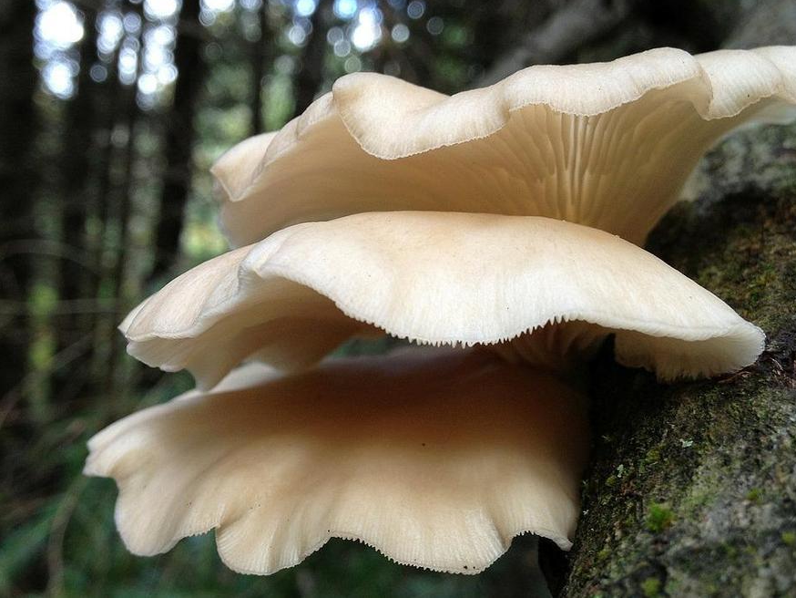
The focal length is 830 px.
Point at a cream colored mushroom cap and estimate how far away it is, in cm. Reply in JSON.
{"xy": [436, 294], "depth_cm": 11.7}
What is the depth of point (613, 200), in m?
0.16
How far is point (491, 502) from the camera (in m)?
0.13
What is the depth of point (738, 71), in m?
0.13
